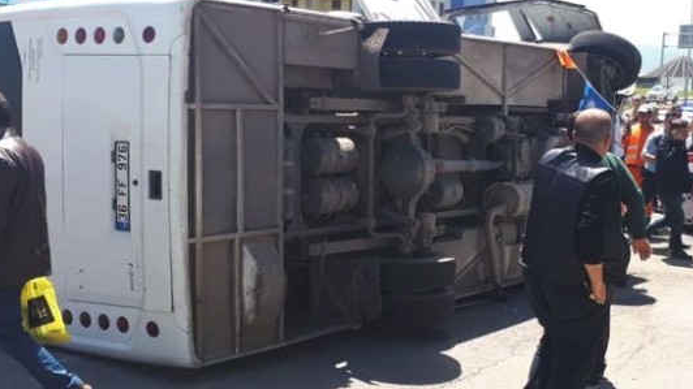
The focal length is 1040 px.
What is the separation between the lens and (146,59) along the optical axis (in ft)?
20.7

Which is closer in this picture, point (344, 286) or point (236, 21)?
point (236, 21)

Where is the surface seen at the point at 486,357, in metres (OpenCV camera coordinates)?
(1.02, 1.19, 7.52)

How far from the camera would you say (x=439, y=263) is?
7678 millimetres

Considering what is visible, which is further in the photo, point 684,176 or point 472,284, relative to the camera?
point 684,176

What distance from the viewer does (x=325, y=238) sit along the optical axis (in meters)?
7.65

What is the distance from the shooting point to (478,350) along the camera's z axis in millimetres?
7703

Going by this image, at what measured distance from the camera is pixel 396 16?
919 cm

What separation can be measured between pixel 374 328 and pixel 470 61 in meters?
2.30

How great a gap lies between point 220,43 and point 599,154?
8.04 ft

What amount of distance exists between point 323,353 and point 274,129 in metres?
1.73

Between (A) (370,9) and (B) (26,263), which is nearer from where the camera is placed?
(B) (26,263)

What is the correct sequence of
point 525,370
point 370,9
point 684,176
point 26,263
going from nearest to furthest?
point 26,263 < point 525,370 < point 370,9 < point 684,176

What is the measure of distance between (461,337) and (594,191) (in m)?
3.28

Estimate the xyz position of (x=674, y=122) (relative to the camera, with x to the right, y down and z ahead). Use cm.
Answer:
(371, -81, 1162)

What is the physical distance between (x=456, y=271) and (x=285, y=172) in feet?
6.93

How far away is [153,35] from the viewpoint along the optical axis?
626cm

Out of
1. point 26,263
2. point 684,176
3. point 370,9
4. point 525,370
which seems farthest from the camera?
point 684,176

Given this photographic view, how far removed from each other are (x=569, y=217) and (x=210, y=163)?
235cm

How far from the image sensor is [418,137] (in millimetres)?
8163

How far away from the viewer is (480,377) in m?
6.98

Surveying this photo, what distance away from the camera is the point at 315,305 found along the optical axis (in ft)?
25.1

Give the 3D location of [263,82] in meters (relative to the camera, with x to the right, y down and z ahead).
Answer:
(-0.52, -0.71, 6.67)
